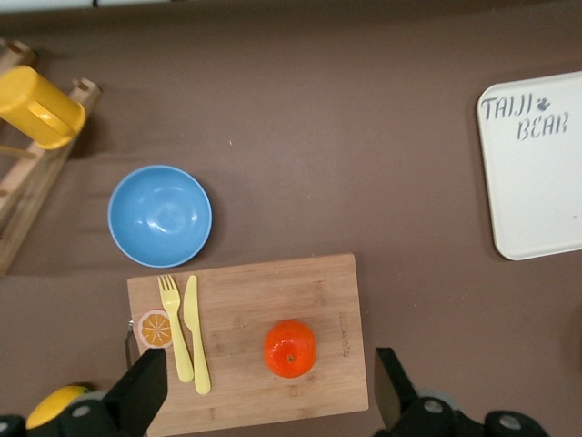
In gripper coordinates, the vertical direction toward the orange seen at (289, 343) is down.
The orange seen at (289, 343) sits 31.2 cm from the gripper's fingertips.
